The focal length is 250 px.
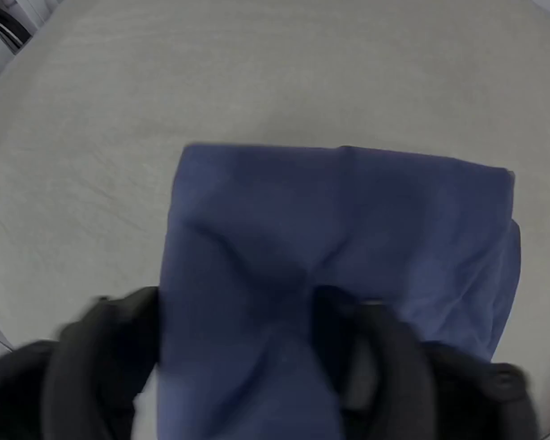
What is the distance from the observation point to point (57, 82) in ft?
0.702

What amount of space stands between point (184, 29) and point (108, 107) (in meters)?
0.130

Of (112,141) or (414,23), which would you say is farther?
(414,23)

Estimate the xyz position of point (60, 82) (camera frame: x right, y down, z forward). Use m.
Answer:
(-0.279, -0.171, 0.213)

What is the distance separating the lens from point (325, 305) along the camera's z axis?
109 millimetres

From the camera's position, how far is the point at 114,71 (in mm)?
210

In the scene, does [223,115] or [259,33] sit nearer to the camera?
[223,115]

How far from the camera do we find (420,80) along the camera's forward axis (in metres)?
0.199

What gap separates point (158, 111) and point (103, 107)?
0.071m

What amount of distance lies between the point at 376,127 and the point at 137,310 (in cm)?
20.2

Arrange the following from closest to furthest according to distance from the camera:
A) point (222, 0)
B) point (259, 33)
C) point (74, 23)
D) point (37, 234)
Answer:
point (37, 234) → point (259, 33) → point (222, 0) → point (74, 23)

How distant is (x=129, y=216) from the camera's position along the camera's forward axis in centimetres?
17.1

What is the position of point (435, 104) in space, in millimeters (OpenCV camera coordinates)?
(156, -99, 193)

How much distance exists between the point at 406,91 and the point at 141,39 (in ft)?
1.004

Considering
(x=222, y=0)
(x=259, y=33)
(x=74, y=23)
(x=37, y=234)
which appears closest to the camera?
(x=37, y=234)

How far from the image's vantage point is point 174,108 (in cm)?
19.4

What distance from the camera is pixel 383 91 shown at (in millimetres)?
196

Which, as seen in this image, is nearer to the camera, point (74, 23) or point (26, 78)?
point (26, 78)

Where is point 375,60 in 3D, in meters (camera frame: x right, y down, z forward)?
(0.105, -0.150, 0.204)

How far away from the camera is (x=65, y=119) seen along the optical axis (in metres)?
0.197

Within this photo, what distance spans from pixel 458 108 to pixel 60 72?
490 mm

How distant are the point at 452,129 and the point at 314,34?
0.549 ft

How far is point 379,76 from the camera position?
0.200m
